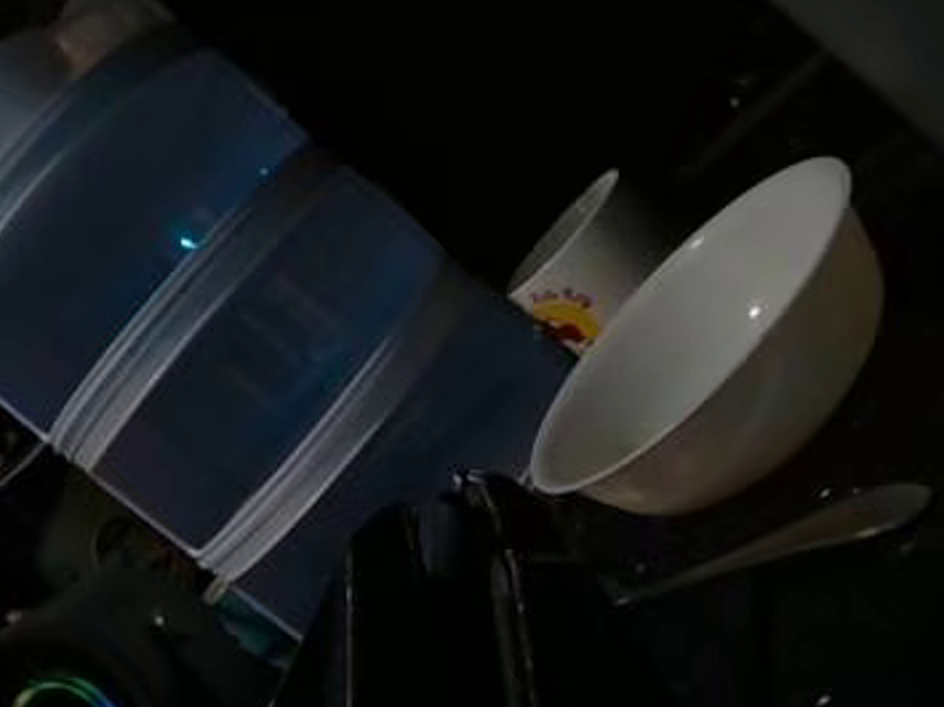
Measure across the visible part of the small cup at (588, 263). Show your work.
Physical size ≈ 7.4 cm
Edges: (541, 320), (635, 208)
Apparent size = √((635 - 541)² + (320 - 208)²) = 146 px
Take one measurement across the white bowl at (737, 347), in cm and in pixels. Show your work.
Physical size ≈ 12.4 cm
Edges: (591, 495), (860, 225)
Apparent size = √((860 - 591)² + (495 - 225)²) = 381 px
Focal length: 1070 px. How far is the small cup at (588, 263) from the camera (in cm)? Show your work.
Depth = focal length × physical size / apparent size = 1070 × 7.4 / 146 = 54.2 cm
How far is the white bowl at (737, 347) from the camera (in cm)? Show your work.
Depth = focal length × physical size / apparent size = 1070 × 12.4 / 381 = 34.8 cm
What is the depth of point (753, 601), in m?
0.326
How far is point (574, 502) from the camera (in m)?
0.512
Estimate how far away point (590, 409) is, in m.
0.462
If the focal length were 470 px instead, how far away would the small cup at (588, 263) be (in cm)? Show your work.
Depth = focal length × physical size / apparent size = 470 × 7.4 / 146 = 23.8 cm
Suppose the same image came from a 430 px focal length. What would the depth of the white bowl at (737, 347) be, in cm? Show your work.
Depth = focal length × physical size / apparent size = 430 × 12.4 / 381 = 14.0 cm
